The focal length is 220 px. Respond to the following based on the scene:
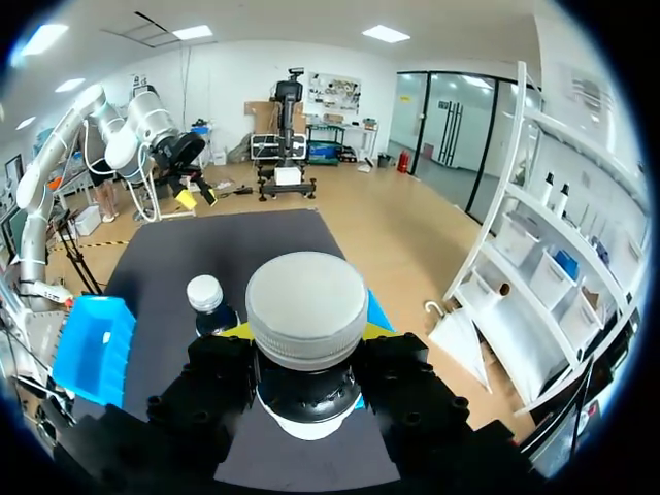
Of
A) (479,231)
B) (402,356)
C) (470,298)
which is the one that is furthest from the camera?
(479,231)

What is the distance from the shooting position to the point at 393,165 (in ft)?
14.528

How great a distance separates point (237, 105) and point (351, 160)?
2510 millimetres

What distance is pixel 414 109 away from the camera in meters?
3.469

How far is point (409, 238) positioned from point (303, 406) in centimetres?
231.3

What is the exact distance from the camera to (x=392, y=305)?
4.750ft

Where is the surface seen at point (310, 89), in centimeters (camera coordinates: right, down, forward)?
(-13.3, -292.7, 345.2)

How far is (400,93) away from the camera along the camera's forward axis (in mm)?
3650

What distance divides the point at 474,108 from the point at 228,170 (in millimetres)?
4140

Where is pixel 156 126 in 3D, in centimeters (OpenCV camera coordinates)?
(-36.4, -26.0, 33.9)

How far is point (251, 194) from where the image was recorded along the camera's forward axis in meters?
2.633

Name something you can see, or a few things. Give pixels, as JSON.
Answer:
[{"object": "grey cap", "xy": [306, 310]}]

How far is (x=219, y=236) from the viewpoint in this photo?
0.610 metres

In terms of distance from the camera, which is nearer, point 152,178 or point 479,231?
point 152,178

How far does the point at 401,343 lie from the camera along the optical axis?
78 mm

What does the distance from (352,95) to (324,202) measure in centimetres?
280.4

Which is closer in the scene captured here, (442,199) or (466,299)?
(466,299)

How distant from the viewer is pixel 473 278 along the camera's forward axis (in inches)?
46.63
